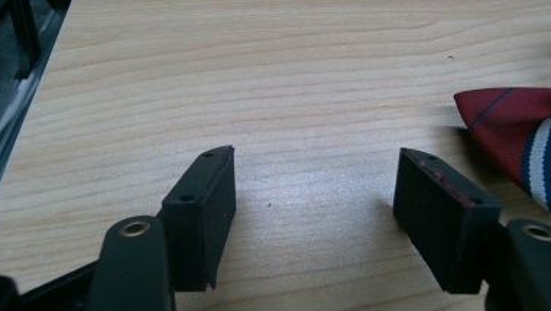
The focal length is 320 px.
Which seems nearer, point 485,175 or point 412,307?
point 412,307

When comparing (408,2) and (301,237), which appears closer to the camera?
(301,237)

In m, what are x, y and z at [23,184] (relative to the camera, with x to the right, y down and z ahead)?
(-0.091, 0.011, 0.117)

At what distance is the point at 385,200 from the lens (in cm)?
11.1

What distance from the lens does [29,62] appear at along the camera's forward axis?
1108 mm

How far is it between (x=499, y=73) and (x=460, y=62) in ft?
0.057

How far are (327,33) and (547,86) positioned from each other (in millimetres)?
102

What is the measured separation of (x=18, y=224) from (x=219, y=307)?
7.5 cm

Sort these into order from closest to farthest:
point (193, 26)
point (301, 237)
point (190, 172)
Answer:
point (190, 172), point (301, 237), point (193, 26)

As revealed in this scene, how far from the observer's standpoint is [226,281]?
99mm

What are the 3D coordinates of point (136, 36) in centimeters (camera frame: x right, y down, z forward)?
(-6.7, -5.8, 15.4)

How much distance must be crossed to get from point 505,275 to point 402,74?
100 mm

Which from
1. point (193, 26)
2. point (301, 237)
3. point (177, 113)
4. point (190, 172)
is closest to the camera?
point (190, 172)

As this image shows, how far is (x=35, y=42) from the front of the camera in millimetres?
1120

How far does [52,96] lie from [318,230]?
125 millimetres

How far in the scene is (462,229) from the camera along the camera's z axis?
6.5 cm

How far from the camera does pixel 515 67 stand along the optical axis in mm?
141

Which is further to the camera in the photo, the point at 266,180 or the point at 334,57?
the point at 334,57

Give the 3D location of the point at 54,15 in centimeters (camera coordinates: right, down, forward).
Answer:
(-89.0, -56.6, 128.4)

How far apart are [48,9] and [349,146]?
1.604 meters

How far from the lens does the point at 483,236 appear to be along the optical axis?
0.065 metres

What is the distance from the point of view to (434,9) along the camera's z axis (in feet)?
0.532

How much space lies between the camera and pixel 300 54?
14.7cm
